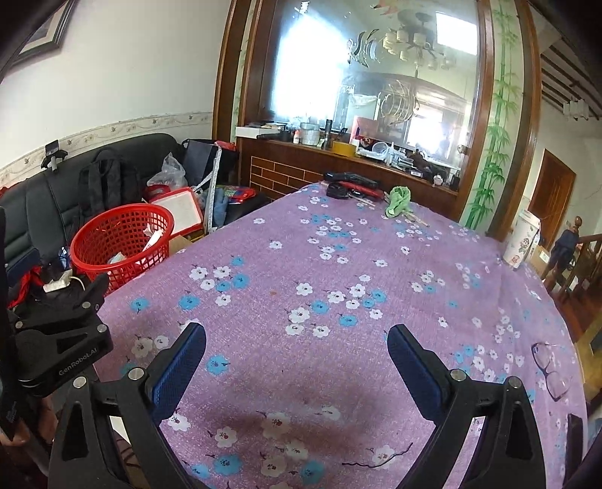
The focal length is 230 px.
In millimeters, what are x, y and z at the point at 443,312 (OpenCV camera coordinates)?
(233, 84, 307)

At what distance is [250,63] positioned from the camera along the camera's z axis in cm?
95.8

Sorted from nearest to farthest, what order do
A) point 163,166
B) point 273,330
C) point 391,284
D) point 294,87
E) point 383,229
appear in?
point 273,330, point 391,284, point 383,229, point 163,166, point 294,87

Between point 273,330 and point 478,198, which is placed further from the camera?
point 478,198

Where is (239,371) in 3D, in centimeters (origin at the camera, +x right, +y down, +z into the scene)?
(-5.7, 11.0, 20.4)

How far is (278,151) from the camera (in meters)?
1.103

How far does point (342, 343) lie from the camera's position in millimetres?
247

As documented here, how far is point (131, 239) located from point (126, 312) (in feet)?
0.849

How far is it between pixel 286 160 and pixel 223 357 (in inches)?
42.14

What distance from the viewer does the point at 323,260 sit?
0.382 meters

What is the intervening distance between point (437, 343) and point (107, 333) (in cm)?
35.2

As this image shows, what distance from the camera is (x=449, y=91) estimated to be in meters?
0.676

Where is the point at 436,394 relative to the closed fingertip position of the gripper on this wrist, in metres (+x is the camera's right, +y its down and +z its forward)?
(0.047, 0.010, -0.071)

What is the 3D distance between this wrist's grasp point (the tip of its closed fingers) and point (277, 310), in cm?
15.3

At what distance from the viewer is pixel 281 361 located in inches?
8.67

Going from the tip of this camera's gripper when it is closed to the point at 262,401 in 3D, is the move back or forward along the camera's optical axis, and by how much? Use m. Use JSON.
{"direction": "forward", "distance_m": 0.049}

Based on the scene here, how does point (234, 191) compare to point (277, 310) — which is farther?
point (234, 191)

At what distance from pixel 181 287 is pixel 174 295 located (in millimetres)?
16

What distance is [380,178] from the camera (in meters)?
0.887

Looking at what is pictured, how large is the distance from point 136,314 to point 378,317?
309 mm

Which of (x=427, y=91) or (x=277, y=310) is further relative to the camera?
(x=427, y=91)

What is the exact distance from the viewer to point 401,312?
11.82 inches

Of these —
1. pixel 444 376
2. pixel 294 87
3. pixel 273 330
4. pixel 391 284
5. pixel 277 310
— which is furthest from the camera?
pixel 294 87

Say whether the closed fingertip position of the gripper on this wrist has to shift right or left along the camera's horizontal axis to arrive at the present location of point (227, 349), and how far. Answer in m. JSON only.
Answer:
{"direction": "left", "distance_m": 0.074}

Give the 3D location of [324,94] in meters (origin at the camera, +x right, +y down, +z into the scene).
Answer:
(0.148, -0.896, 1.018)

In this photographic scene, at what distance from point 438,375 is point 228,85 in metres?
1.699

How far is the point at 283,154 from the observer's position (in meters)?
1.091
